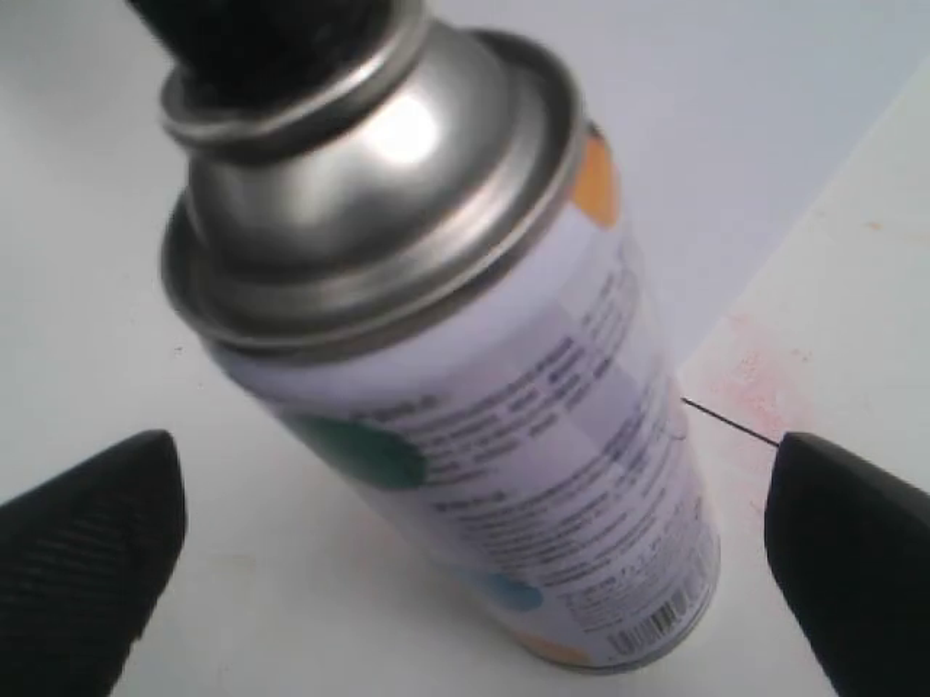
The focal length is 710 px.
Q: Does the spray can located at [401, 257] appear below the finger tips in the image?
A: No.
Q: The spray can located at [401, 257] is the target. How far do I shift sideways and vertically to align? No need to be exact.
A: Left: 0 inches / up: 2 inches.
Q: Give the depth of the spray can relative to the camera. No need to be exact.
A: 3 inches.
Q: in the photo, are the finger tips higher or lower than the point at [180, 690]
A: Higher.
